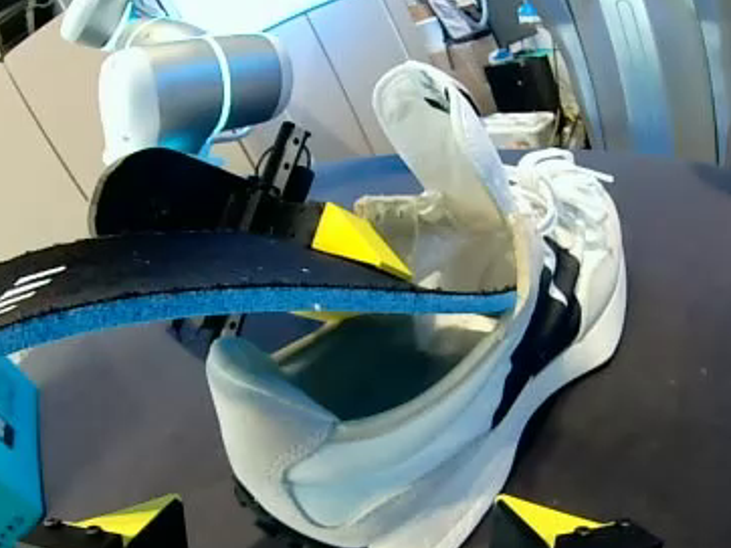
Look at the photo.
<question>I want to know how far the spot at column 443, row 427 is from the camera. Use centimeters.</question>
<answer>13.5 cm</answer>
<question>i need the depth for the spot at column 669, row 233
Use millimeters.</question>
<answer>266 mm</answer>
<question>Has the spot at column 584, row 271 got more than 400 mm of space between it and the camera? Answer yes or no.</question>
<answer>No</answer>
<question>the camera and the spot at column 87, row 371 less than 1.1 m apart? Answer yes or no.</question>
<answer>Yes</answer>
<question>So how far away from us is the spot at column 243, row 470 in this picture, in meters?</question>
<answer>0.121 m</answer>
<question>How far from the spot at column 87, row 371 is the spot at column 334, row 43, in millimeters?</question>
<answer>2497 mm</answer>
